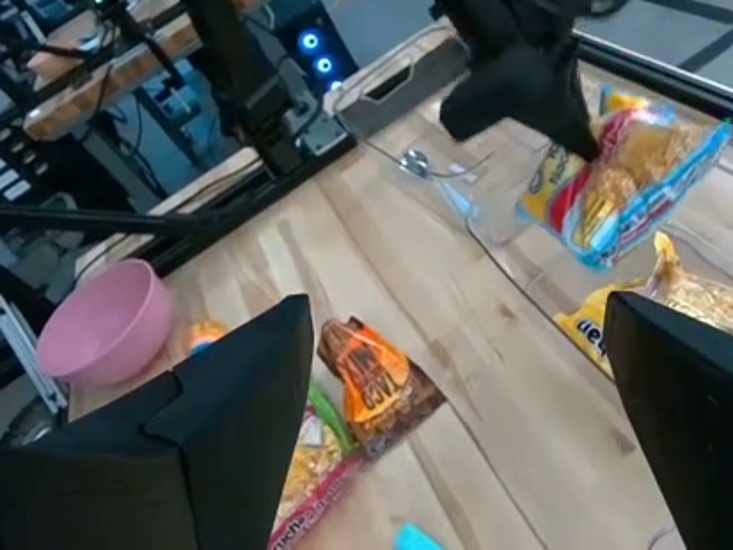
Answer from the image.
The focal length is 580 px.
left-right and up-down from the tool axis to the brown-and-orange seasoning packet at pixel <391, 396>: left by 33 millimetres / down by 243 millimetres
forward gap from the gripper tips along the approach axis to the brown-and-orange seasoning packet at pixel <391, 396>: 303 millimetres
